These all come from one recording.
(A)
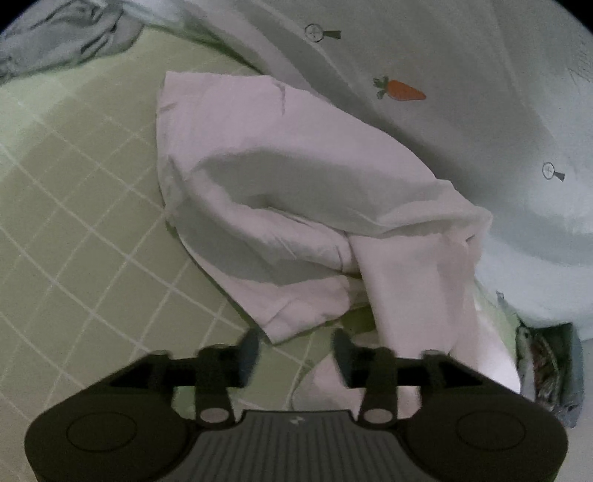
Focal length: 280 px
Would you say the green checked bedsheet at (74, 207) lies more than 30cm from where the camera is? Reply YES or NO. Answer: NO
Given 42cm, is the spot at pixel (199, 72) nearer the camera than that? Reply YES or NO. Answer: YES
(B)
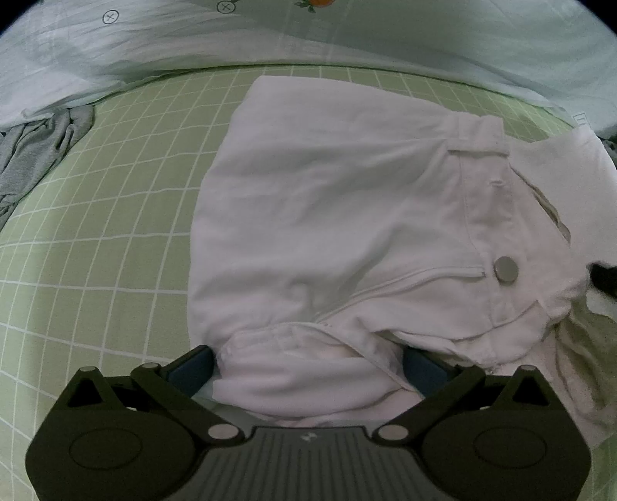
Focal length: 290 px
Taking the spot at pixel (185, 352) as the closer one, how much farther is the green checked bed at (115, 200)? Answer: 5.3cm
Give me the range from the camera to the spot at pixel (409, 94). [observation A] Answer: 29.2cm
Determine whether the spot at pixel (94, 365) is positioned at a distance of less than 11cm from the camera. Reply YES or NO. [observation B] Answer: NO
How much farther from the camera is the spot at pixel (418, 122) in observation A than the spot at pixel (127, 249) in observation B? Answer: 13.5cm
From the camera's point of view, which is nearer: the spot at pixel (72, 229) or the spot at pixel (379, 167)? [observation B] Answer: the spot at pixel (379, 167)
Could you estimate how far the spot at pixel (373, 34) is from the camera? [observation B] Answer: 27.0cm
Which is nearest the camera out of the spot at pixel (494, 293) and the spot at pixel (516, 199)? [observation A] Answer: the spot at pixel (516, 199)
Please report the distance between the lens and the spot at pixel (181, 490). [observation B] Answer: 3.7cm
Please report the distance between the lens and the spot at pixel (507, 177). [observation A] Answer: 32.5cm
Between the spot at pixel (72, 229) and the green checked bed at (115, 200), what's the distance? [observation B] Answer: 5.3cm
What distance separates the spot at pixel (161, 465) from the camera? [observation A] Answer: 3.9cm
